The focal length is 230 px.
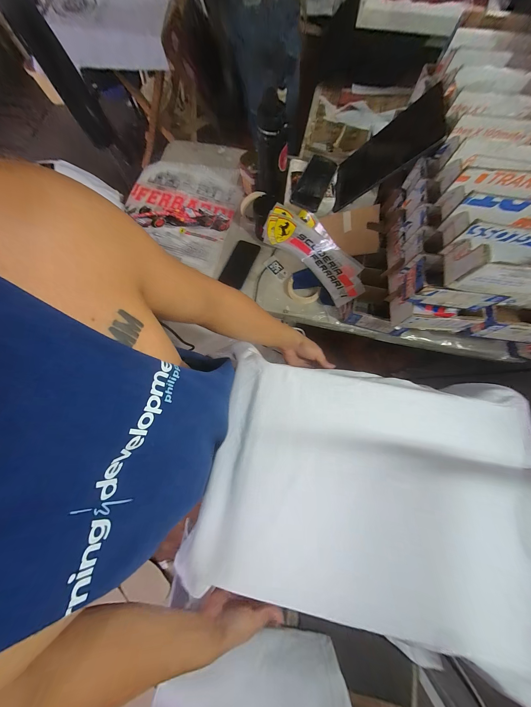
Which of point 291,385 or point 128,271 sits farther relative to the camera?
point 291,385

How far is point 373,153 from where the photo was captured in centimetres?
64.1

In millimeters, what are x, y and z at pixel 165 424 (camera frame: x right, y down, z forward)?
(-101, 73, 230)

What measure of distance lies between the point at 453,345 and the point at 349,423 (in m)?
0.44

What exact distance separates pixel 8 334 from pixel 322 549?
0.52m

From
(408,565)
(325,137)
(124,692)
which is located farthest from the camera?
(325,137)

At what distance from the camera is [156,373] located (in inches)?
8.31

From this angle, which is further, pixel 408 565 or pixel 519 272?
pixel 408 565

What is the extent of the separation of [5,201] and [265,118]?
24.13 inches

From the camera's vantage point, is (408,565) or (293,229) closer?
(408,565)

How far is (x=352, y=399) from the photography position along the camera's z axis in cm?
46.7

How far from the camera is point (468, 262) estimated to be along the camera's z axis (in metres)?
0.36

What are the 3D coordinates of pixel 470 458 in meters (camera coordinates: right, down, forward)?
(0.389, 0.200, 0.428)

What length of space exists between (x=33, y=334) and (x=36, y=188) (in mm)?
98

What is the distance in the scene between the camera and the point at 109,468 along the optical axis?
0.624ft

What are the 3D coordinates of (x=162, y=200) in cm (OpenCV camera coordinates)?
(-36.0, -53.4, 78.9)

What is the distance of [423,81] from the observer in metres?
0.56

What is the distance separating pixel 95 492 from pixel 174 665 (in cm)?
36.5

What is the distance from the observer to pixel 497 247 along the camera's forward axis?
37.7 cm

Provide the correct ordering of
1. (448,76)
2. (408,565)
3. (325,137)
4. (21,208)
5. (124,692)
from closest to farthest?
(21,208), (124,692), (408,565), (448,76), (325,137)

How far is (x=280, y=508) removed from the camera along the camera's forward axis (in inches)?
17.32

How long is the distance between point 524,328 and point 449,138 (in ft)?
1.39

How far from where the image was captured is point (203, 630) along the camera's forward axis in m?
0.36
